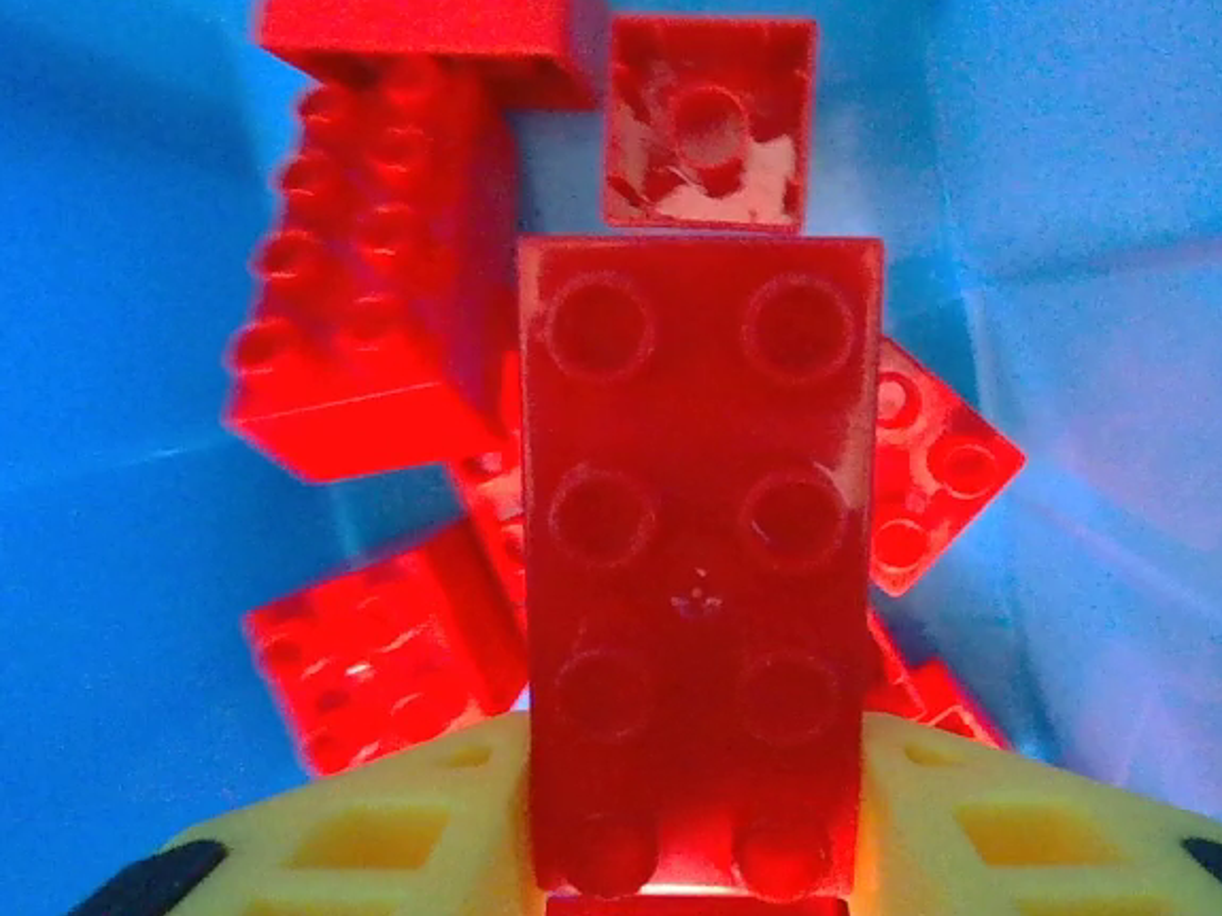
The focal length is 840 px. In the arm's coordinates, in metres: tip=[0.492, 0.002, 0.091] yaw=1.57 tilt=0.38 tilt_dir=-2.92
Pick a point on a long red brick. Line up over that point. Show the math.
Long red brick: pixel (700, 566)
Where the gripper would land: (695, 753)
Gap right in the image: about 0.002 m
Gap up in the image: about 0.025 m
Image right, in the arm's axes = (cos(yaw), sin(yaw)) = (cos(1.57), sin(1.57)) = (0.001, 1.000)
Image up, in the arm's axes = (-sin(yaw), cos(yaw)) = (-1.000, 0.001)
Move = gap right * image right + gap up * image up = 0.002 * (0.001, 1.000) + 0.025 * (-1.000, 0.001) = (-0.025, 0.002) m
New position = tip + move = (0.492, 0.002) + (-0.025, 0.002) = (0.467, 0.004) m
Distance to move = sqrt((-0.025)^2 + 0.002^2) = 0.025 m
Lined up already (within 0.02 m)? 0.025 >= 0.02, so no
